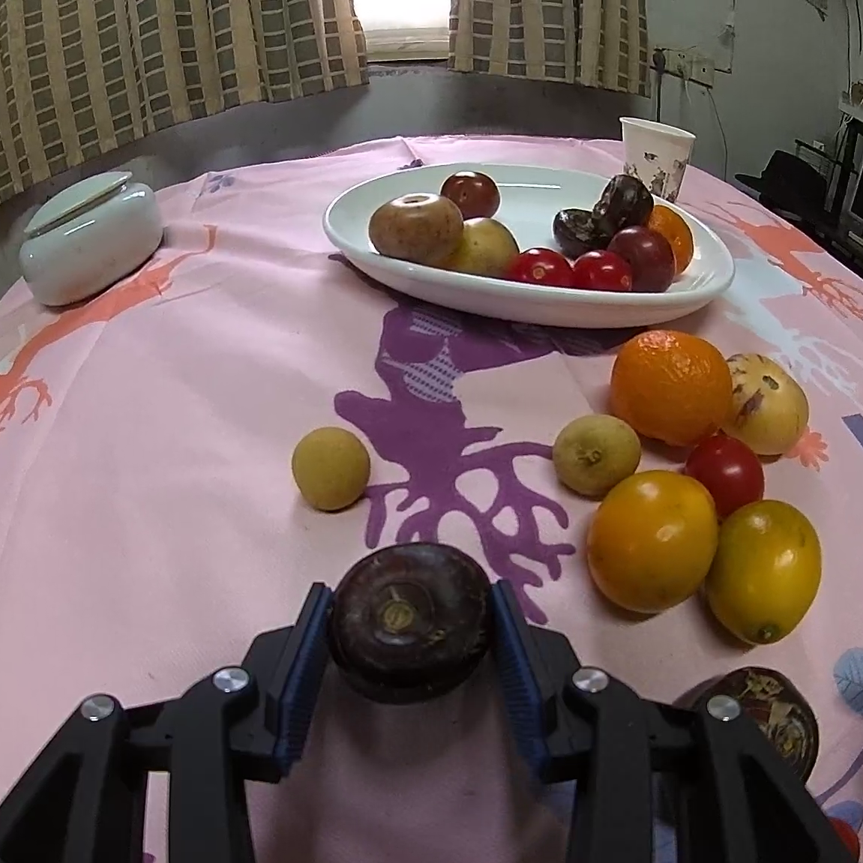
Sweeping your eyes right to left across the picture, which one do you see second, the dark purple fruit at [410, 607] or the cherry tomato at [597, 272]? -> The dark purple fruit.
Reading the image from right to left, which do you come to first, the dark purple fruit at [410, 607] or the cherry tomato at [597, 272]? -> The cherry tomato.
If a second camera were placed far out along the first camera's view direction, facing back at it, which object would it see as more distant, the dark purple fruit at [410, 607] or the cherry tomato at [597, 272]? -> The dark purple fruit.
